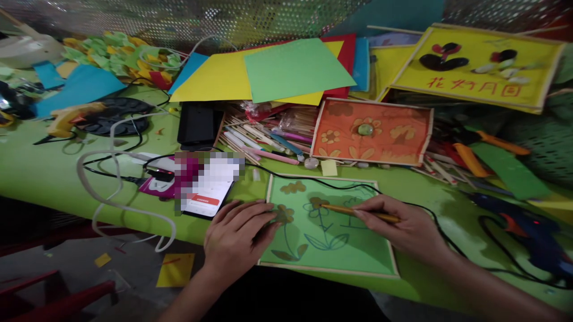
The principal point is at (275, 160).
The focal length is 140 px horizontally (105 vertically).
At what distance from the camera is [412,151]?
0.27 meters

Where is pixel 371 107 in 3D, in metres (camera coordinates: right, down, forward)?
(0.178, -0.130, 0.261)

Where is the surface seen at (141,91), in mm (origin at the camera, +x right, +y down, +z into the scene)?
(-382, -265, 406)

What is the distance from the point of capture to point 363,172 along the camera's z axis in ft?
0.93

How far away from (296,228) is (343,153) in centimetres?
20.2

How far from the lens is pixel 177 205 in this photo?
0.749 feet

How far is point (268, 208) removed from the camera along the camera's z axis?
9.02 inches

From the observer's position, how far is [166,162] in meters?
0.21

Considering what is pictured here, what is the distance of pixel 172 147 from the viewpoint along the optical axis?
310 mm

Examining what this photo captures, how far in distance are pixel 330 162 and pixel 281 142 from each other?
0.365 ft

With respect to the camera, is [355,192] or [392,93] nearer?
[355,192]

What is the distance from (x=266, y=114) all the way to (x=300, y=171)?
0.584 ft

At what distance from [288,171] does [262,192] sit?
7.3cm

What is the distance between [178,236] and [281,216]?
0.17 metres

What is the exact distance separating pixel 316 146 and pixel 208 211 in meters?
0.25

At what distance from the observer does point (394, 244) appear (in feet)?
0.59

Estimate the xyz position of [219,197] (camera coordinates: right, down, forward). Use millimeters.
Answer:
(-97, 84, 248)

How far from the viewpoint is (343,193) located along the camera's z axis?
0.26 meters

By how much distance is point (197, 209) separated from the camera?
24.0cm
